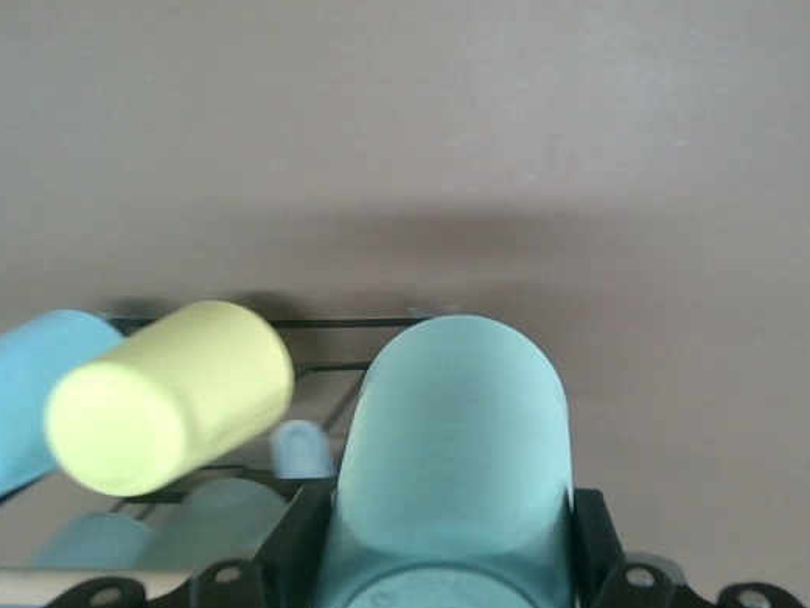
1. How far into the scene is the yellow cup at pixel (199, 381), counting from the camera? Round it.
25 centimeters.
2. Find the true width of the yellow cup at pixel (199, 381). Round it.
6 centimeters.
